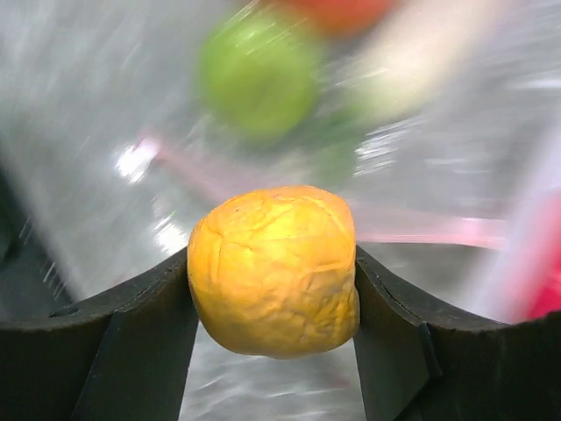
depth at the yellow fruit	10cm
